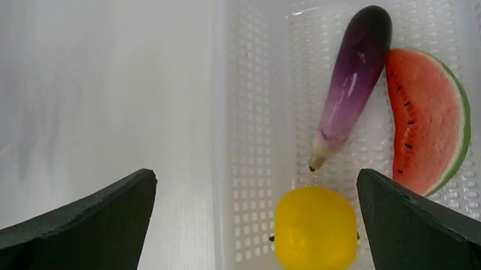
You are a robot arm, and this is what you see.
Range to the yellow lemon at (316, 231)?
28.2 cm
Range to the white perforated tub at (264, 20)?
36.0 cm
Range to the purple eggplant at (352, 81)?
31.8 cm
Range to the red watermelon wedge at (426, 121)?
30.4 cm
